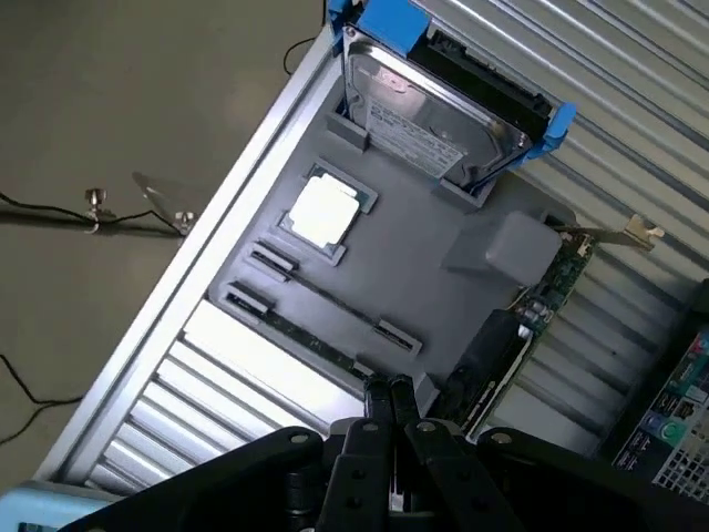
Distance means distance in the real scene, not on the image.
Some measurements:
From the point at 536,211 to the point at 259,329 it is 23.4 cm.
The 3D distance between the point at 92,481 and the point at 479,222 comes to 36.9 cm.
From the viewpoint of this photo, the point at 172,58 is 120.5 cm away.
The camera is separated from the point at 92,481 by 34.6 cm.
